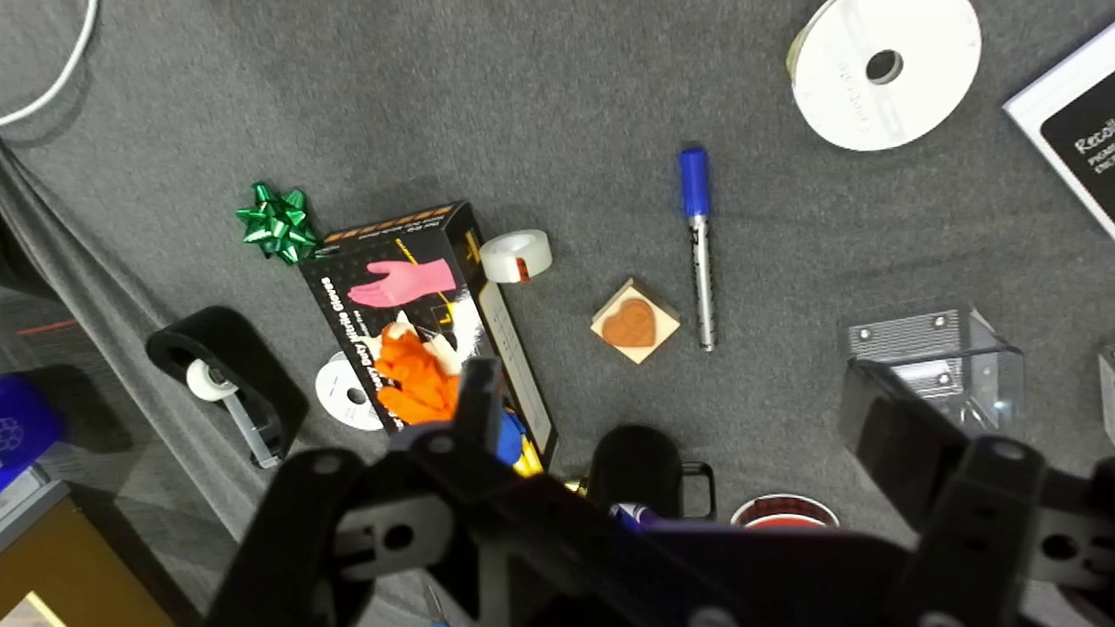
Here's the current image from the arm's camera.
In terms of distance to the camera, between the heart at (629, 327) and the blue-capped marker at (694, 158) the larger belongs to the heart.
